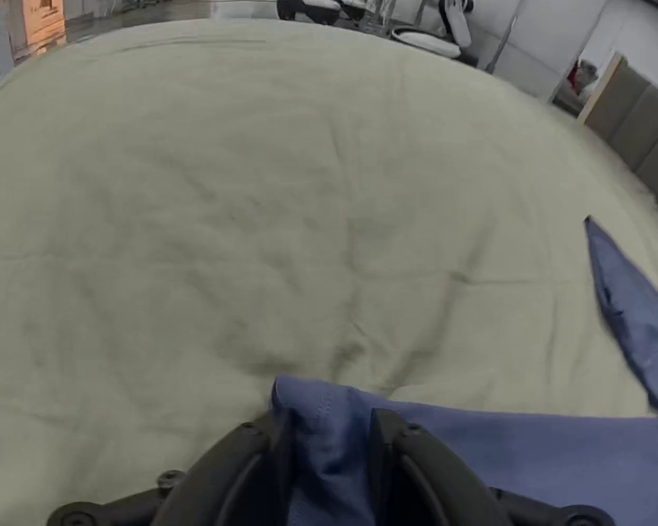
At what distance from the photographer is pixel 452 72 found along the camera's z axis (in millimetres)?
514

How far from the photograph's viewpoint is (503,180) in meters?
0.24

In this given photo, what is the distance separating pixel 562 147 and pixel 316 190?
0.52 meters

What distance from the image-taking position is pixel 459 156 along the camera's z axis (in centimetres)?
24.7

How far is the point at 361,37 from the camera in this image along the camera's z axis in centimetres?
55.5

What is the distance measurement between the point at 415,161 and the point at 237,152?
0.13 meters

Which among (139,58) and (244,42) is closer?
(139,58)

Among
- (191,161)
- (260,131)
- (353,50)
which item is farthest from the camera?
(353,50)

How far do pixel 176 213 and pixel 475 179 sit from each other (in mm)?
224

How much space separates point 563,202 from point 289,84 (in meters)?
0.32

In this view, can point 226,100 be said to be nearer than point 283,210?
No

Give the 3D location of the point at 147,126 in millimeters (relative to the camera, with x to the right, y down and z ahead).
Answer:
(-144, -112, 197)

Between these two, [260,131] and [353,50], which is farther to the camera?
[353,50]

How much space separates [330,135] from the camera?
22.0 centimetres

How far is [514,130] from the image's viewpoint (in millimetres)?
361

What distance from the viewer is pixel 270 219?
15.6 cm

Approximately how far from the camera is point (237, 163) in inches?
7.06

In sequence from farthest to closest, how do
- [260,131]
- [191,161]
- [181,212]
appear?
[260,131] > [191,161] > [181,212]

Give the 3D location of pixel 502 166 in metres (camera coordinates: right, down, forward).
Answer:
(0.175, -0.102, 0.262)

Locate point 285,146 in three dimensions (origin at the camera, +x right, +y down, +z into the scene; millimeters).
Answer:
(-30, -82, 199)

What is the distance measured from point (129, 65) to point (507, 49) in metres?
3.52

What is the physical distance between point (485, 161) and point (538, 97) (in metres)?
2.87

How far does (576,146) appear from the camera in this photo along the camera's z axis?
1.545 feet
